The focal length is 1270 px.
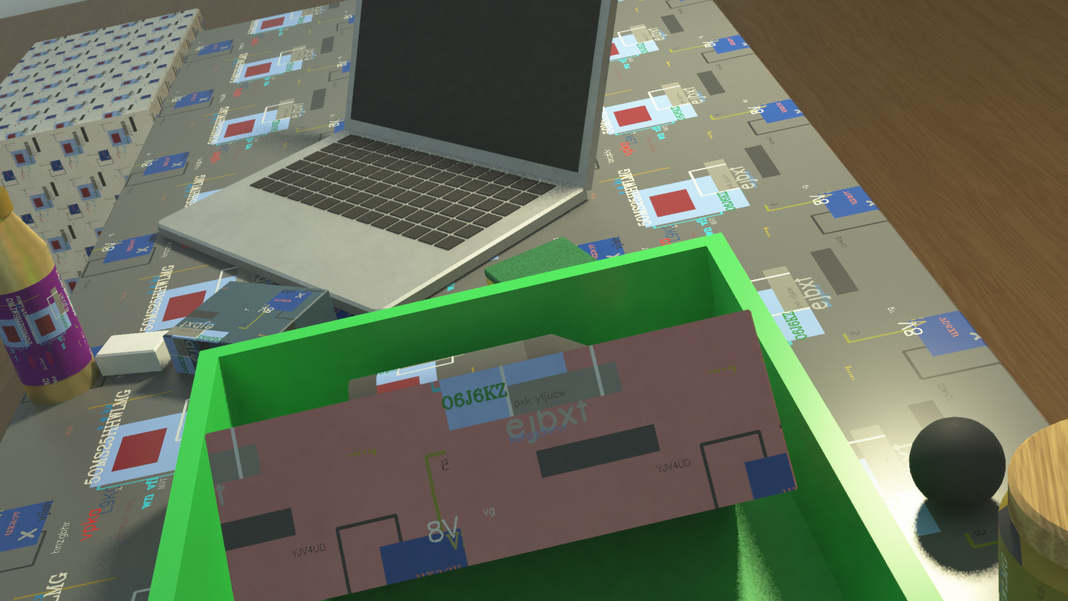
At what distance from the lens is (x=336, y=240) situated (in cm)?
95.7

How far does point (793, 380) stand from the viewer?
0.580 m

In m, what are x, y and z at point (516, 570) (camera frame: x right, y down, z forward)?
(-0.008, 0.130, 0.612)

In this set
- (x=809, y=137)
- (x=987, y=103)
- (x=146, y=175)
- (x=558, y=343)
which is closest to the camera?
(x=558, y=343)

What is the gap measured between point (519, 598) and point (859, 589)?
15.9cm

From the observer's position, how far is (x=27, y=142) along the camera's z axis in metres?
2.347

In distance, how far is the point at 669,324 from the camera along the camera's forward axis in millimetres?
728

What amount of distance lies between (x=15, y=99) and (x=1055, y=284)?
77.26 inches

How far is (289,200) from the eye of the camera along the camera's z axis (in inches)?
40.99

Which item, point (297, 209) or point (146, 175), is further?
point (146, 175)

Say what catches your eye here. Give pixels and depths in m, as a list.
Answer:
- ball (957, 463): 0.572 m
- block (133, 354): 0.851 m

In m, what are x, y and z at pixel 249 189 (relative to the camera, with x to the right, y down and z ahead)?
(-0.241, -0.094, 1.079)

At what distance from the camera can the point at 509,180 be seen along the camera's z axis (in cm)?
99.2

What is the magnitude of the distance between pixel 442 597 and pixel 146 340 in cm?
35.5

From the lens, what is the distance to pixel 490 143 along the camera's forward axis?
3.369ft

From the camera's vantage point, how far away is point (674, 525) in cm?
62.0

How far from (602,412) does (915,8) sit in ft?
9.281

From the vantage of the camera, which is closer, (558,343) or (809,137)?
(558,343)
